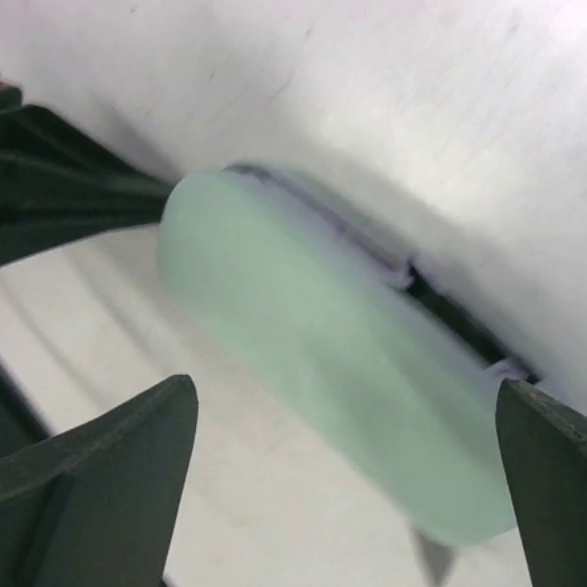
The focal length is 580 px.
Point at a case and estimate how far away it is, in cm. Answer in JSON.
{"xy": [328, 334], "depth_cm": 20.6}
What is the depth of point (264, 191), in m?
0.226
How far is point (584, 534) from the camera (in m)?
0.094
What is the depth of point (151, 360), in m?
0.334
